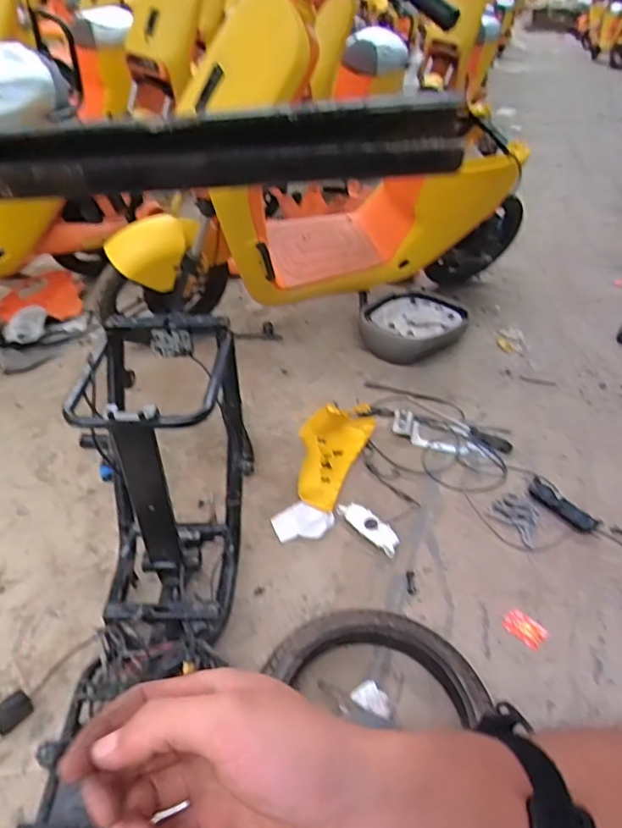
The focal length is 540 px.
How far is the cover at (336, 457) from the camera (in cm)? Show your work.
Endpoints: (366, 404), (313, 508)
Physical size ≈ 26.6 cm
Size in pixels = sqrt((366 - 313)^2 + (508 - 404)^2) = 117 px
Distance = focal length * physical size / size in pixels = 540 * 26.6 / 117 = 122.8 cm
